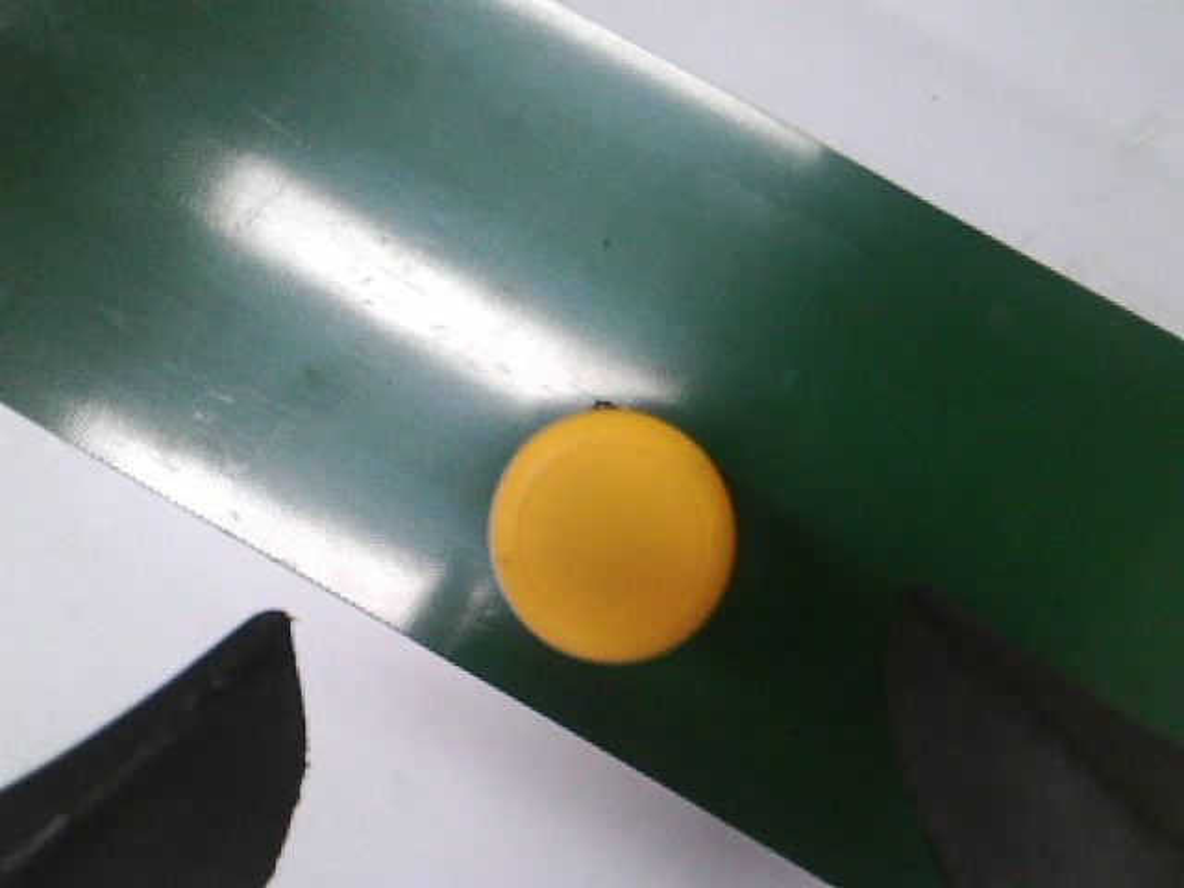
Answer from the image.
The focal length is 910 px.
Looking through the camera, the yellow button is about 5.9 inches away.
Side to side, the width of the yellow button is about 1.6 inches.
